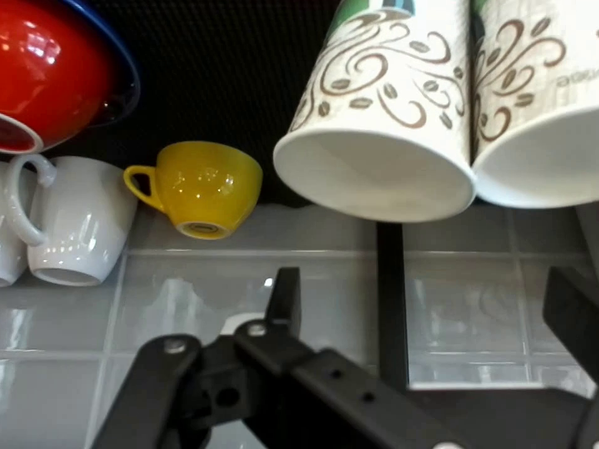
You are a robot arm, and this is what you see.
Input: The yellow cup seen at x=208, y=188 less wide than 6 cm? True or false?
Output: false
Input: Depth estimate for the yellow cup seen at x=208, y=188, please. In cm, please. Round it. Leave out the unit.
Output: 38
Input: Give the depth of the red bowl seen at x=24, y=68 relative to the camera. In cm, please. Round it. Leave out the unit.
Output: 23
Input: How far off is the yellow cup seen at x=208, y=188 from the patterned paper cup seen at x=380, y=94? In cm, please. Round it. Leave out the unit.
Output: 25
